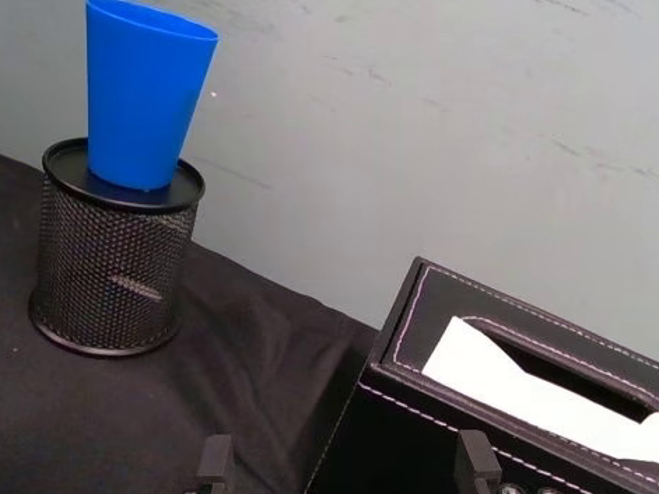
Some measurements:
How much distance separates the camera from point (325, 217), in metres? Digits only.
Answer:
0.737
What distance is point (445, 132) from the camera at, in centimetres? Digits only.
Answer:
65.8
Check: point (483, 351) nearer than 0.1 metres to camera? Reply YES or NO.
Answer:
NO
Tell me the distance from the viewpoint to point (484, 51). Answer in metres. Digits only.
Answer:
0.617
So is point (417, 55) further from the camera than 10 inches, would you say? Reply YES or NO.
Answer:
YES
